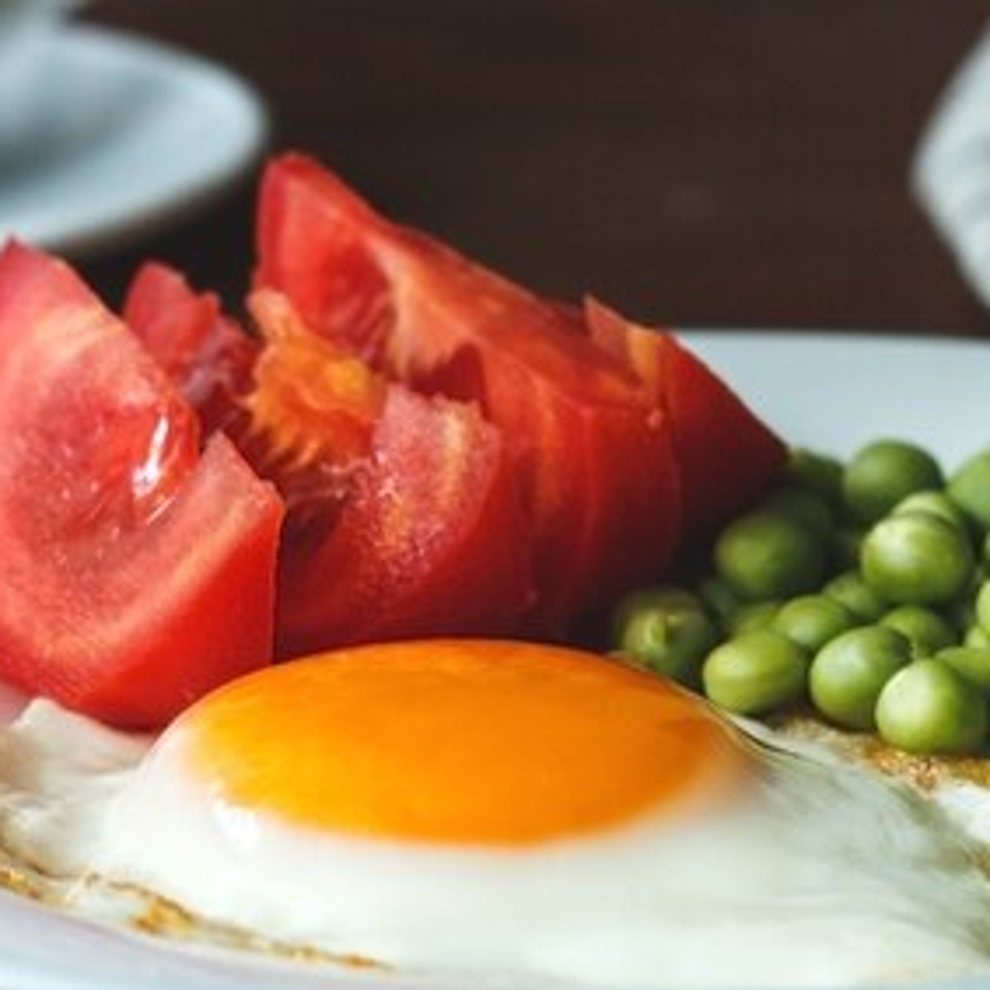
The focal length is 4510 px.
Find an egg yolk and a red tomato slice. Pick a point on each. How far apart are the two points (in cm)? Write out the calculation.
Egg yolk: pixel (456, 739), depth ≈ 33.3 cm
Red tomato slice: pixel (96, 508), depth ≈ 37.3 cm
Gap across the image ≈ 3.6 cm
Depth gap = 37.3 - 33.3 = 4.0 cm
Distance = √(gap across the image² + depth gap²) = √(3.6² + 4.0²) = 5.4 cm
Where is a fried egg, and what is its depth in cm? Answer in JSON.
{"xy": [463, 830], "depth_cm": 32.5}
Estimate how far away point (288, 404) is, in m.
0.379
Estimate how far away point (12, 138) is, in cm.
55.4
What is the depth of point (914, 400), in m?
0.432
